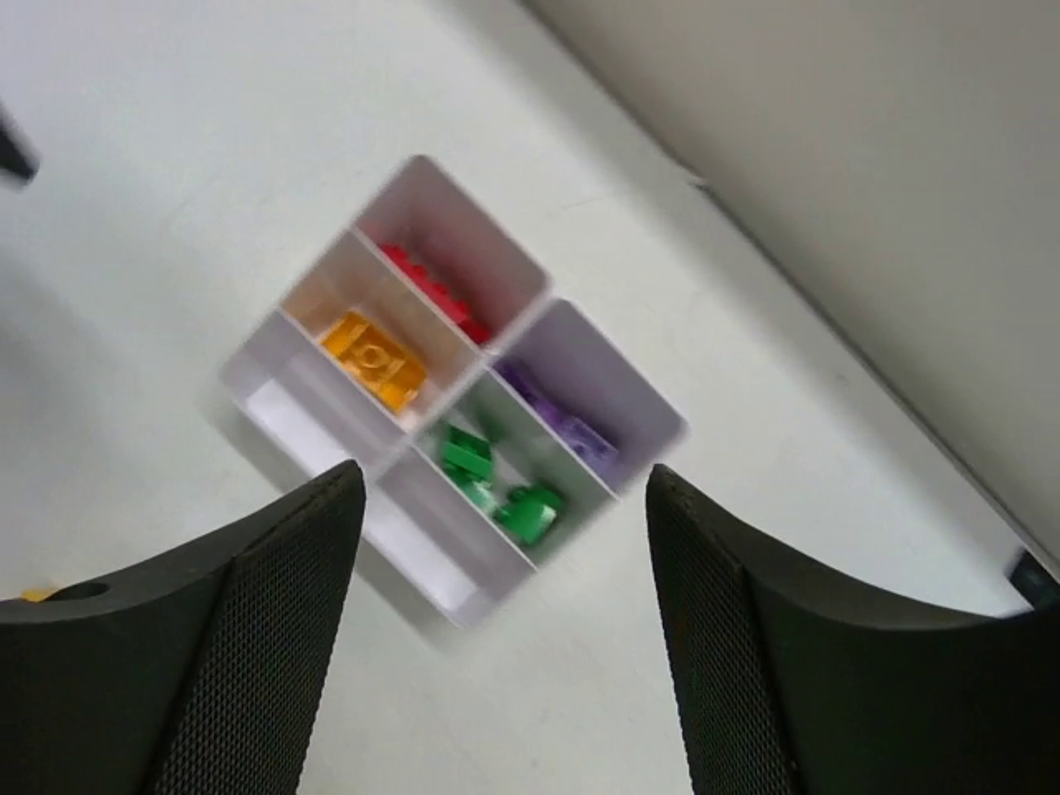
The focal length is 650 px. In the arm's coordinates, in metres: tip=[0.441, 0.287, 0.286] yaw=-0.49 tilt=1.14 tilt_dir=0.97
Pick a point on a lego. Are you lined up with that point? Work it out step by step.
Lego: pixel (388, 371)
Where the gripper would land if it went straight down: (416, 532)
Error right in the image ≈ -0.023 m
Error up in the image ≈ 0.093 m
Image right, in the arm's axes = (cos(yaw), sin(yaw)) = (cos(-0.49), sin(-0.49)) = (0.882, -0.471)
Image up, in the arm's axes = (-sin(yaw), cos(yaw)) = (0.471, 0.882)
Move = error right * image right + error up * image up = -0.023 * (0.882, -0.471) + 0.093 * (0.471, 0.882) = (0.024, 0.093) m
New position = tip + move = (0.441, 0.287) + (0.024, 0.093) = (0.465, 0.380) m
Distance to move = sqrt(0.024^2 + 0.093^2) = 0.096 m
Lined up (within 0.02 m)? 0.096 >= 0.02, so no
